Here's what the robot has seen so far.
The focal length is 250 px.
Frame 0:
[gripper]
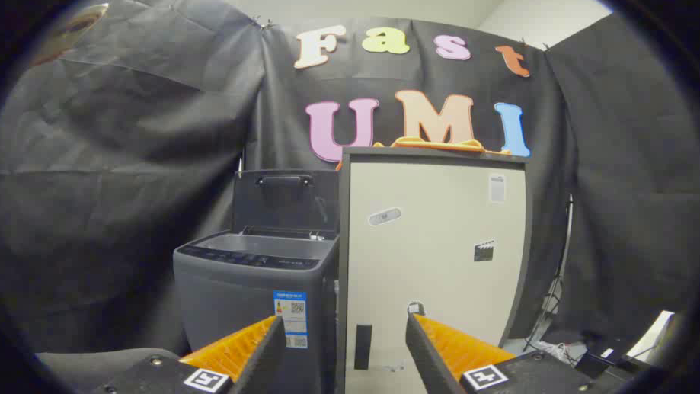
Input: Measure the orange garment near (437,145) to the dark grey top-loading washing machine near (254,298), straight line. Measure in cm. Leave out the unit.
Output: 46.9
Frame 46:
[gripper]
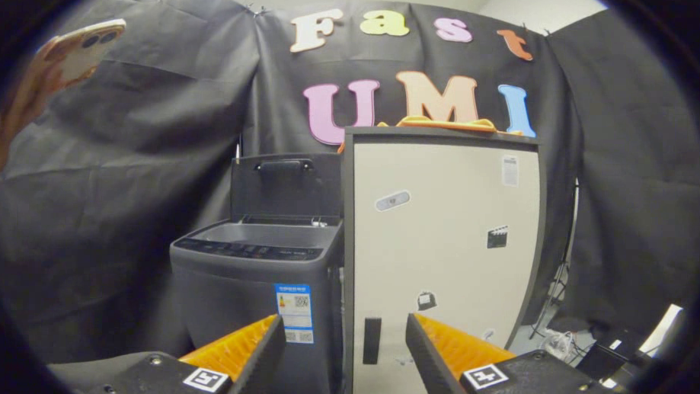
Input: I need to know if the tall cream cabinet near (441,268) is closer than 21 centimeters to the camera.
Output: Nope
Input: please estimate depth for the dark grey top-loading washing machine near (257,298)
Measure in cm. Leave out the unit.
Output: 39.1
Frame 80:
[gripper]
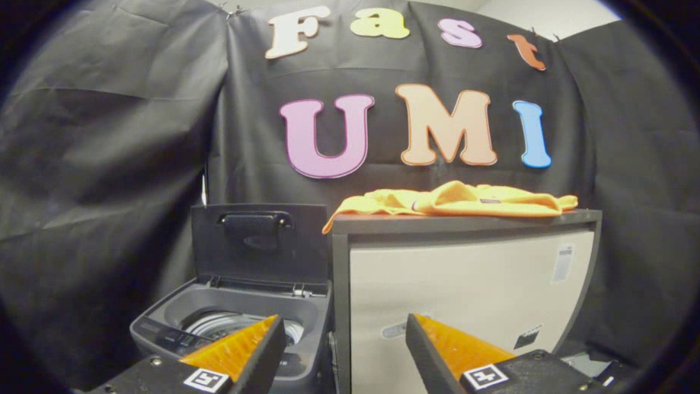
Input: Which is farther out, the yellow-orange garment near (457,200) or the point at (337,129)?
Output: point at (337,129)
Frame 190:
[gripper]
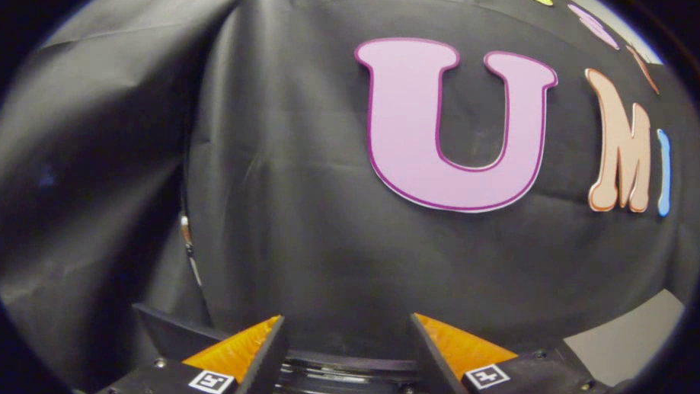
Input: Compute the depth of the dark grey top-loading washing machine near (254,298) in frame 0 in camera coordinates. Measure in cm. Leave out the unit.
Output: 41.1
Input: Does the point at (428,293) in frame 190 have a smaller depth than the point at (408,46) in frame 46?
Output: Yep
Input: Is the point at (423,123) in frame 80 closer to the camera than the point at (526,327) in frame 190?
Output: Nope
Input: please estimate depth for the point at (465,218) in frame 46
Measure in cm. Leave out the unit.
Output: 38.6
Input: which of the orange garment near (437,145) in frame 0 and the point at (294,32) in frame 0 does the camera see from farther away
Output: point at (294,32) in frame 0
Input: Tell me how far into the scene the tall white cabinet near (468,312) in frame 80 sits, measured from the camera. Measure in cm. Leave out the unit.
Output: 22.4
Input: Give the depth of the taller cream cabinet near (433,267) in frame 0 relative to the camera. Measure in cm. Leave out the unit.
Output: 41.4
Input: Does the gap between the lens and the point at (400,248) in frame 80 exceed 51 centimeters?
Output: Nope
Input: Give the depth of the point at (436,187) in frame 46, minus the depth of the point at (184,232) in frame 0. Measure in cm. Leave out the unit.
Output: -31.9
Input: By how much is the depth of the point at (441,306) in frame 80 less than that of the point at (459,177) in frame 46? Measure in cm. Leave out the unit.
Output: 16.2
